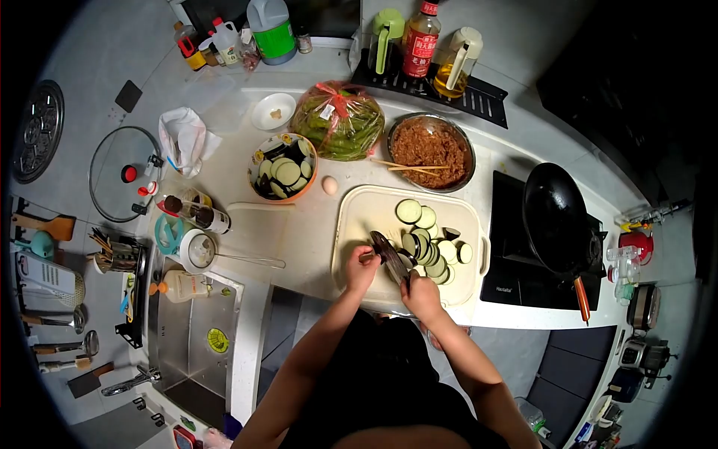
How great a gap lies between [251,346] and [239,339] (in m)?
0.044

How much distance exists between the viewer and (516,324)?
1.907ft

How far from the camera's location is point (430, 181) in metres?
0.642

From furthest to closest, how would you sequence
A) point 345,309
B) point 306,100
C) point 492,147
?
point 492,147 → point 306,100 → point 345,309

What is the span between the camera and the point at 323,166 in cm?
68.6

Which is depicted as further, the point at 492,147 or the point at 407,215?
the point at 492,147

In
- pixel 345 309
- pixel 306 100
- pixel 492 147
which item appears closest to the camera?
pixel 345 309

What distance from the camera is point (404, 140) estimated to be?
2.145ft

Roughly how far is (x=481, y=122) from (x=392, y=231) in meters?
0.454

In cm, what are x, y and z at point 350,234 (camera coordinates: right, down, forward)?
(-2.3, 2.2, 62.3)

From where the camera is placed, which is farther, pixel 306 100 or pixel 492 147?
pixel 492 147

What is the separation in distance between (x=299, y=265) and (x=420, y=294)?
1.146 feet

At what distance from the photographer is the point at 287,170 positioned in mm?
569

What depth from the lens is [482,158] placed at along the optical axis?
69.7cm

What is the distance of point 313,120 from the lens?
0.558m

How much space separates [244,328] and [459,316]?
63.6 cm

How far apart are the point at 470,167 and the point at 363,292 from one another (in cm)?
46.8

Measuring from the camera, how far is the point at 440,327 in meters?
0.378

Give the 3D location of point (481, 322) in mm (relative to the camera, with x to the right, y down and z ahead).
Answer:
(367, 287, 579)

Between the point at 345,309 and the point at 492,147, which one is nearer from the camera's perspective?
the point at 345,309

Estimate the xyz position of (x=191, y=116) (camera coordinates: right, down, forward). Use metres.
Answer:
(-0.580, -0.381, 0.569)

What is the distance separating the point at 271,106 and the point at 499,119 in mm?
713

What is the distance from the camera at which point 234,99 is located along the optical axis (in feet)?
2.088
